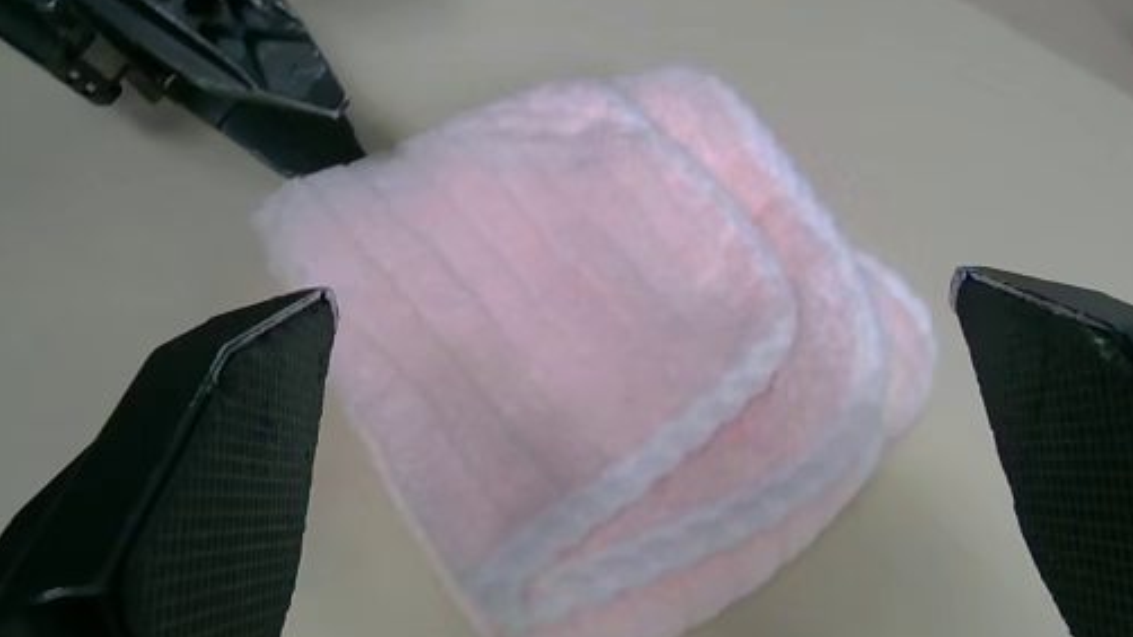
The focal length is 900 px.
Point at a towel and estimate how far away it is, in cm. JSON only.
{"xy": [624, 369], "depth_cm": 20.4}
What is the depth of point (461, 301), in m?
0.209
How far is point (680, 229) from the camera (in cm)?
22.1
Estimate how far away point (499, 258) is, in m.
0.215
